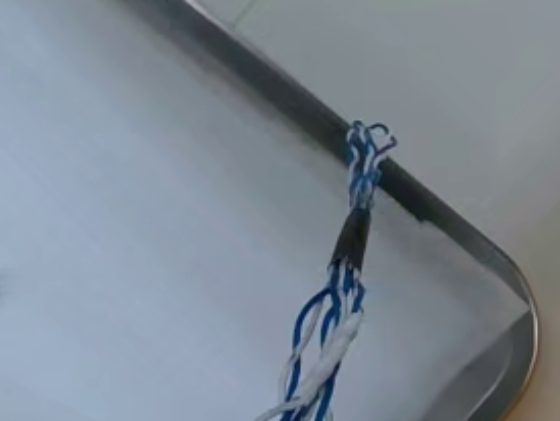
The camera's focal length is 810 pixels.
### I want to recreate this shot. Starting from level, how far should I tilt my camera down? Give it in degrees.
85

